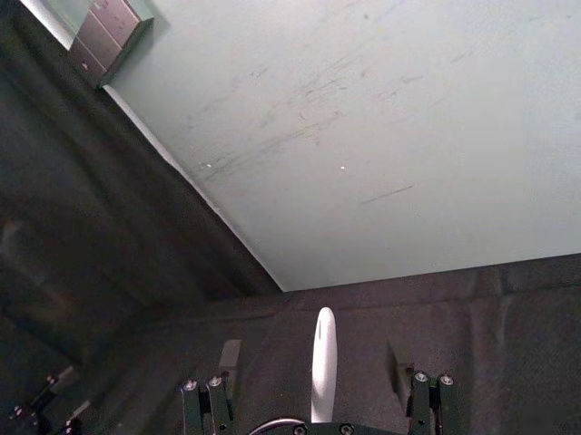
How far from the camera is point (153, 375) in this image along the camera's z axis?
595 mm

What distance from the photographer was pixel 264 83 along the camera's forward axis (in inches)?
26.99

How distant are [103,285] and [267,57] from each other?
2.214ft

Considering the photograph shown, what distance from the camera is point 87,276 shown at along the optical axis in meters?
0.873

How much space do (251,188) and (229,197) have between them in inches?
3.58

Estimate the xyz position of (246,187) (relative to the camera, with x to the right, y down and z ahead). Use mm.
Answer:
(-108, -78, 892)

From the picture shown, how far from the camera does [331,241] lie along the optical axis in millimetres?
881

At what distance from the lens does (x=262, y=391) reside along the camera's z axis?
406 millimetres

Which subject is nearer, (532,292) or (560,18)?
(532,292)

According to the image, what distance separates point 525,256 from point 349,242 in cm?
35.7

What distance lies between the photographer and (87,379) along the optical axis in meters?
0.761

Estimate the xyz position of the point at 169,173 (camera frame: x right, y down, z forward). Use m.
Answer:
(-0.311, -0.116, 0.920)

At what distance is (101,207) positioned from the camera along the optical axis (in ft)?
2.887

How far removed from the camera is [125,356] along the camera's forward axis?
0.735m

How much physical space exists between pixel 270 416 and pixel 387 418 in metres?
0.133

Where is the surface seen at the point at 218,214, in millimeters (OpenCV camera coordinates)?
(-197, -11, 990)

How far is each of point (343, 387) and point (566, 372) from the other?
182 mm

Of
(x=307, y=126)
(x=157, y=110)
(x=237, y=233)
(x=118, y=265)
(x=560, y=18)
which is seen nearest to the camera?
(x=560, y=18)

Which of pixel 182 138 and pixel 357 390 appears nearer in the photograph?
pixel 357 390

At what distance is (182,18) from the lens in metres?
0.671

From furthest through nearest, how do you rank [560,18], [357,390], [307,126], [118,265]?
[118,265], [307,126], [560,18], [357,390]

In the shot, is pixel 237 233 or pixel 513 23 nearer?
pixel 513 23

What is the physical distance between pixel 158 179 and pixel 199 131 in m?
0.179
